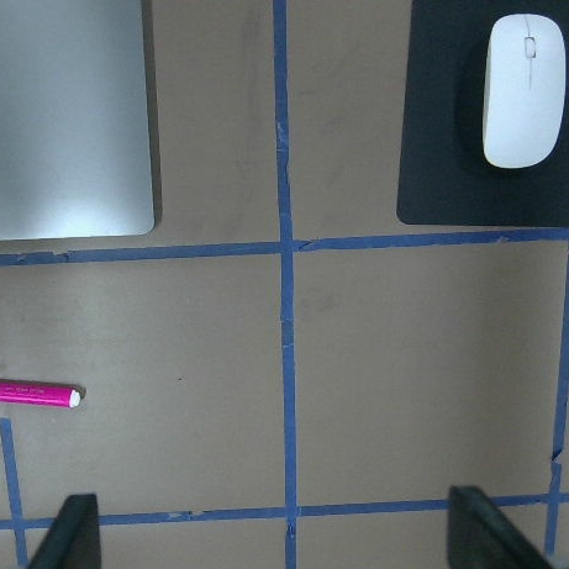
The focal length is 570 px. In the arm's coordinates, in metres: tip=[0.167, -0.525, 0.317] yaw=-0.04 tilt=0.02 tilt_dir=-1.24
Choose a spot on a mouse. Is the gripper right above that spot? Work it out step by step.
Mouse: pixel (525, 62)
Going straight down, the gripper lands at: (239, 314)
Offset right in the image: about 0.214 m
Offset up in the image: about 0.190 m
Image right, in the arm's axes = (cos(yaw), sin(yaw)) = (cos(-0.04), sin(-0.04)) = (0.999, -0.040)
Image up, in the arm's axes = (-sin(yaw), cos(yaw)) = (0.040, 0.999)
Move = offset right * image right + offset up * image up = 0.214 * (0.999, -0.040) + 0.190 * (0.040, 0.999) = (0.221, 0.181) m
New position = tip + move = (0.167, -0.525) + (0.221, 0.181) = (0.388, -0.344) m
Distance to move = sqrt(0.221^2 + 0.181^2) = 0.286 m
Lined up (within 0.02 m)? 0.286 >= 0.02, so no
